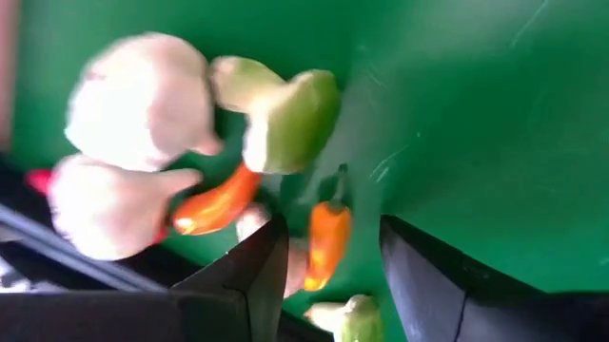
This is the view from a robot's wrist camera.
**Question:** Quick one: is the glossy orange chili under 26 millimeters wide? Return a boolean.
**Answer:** true

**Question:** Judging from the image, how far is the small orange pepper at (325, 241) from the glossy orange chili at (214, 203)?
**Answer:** 40 millimeters

